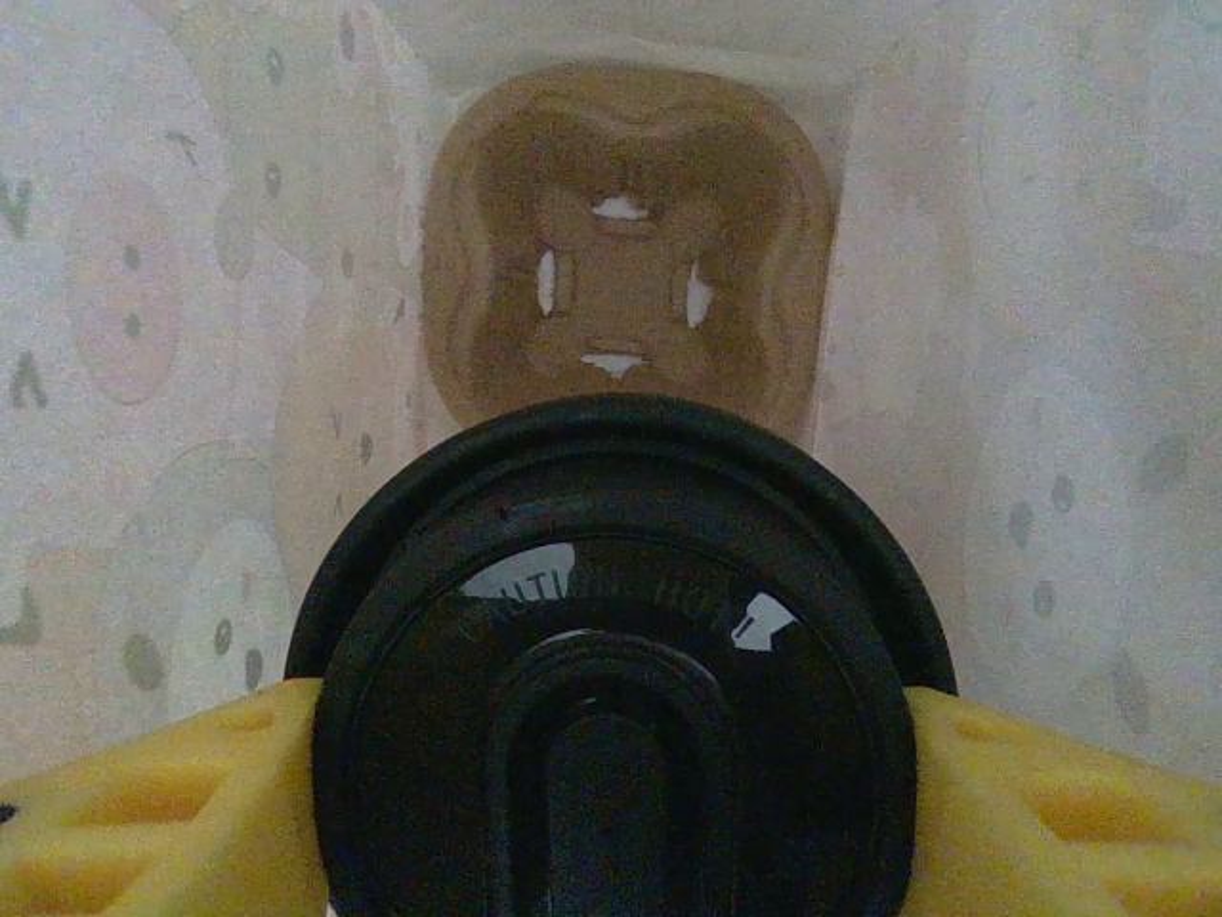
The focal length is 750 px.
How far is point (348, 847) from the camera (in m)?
0.079
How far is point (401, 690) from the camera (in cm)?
7.9
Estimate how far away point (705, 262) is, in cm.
22.4
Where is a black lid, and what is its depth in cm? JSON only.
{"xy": [617, 640], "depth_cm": 7.6}
